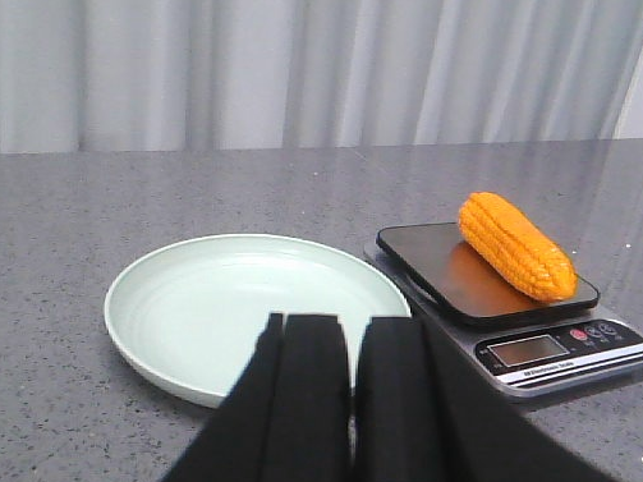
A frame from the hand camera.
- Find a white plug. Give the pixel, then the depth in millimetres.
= No white plug in this image.
- Point to a plate, then give the depth in millimetres.
= 191,308, 447 mm
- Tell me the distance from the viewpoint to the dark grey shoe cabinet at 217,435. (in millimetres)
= No dark grey shoe cabinet in view.
- Give the depth of the point at 460,436 relative to the camera. (in millimetres)
= 76
